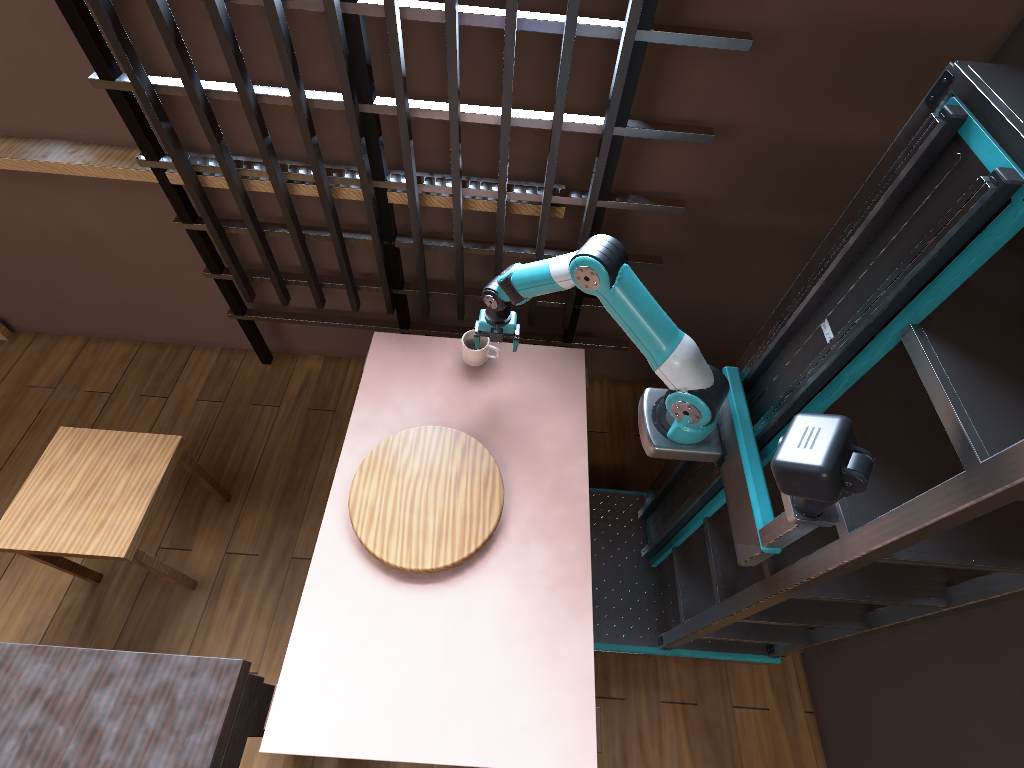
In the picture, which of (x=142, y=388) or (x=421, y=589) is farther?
(x=142, y=388)

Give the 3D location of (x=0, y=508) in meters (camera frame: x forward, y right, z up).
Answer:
(1.907, -1.904, -0.464)

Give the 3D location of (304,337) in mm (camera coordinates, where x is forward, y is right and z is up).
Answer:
(2285, -926, 207)

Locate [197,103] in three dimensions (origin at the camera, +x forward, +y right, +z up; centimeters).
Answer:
(128.7, -79.0, 70.5)

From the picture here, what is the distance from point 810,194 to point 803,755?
5.771 ft

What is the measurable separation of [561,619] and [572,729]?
20.3 cm

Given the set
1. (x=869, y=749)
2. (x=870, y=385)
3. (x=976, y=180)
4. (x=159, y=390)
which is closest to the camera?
(x=976, y=180)

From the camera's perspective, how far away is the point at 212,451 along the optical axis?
6.846ft

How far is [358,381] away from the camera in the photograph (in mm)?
2322

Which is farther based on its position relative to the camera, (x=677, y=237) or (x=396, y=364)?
(x=677, y=237)

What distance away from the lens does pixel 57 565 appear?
1.601 metres

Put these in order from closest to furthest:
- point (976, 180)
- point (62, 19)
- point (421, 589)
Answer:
point (976, 180) < point (421, 589) < point (62, 19)

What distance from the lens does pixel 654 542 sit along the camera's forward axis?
1663 millimetres

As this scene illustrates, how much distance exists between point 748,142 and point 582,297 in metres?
0.677

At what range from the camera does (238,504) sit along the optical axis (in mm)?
1970

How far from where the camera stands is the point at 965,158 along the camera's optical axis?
65.6cm

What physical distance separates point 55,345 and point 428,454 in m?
2.156

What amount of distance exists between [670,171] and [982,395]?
3.583 feet

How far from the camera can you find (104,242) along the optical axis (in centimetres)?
188.8

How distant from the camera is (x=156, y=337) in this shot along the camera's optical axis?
234.7 centimetres

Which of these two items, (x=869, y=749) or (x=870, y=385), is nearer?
(x=870, y=385)

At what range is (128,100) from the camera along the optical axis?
4.397 feet

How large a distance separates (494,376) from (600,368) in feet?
3.163
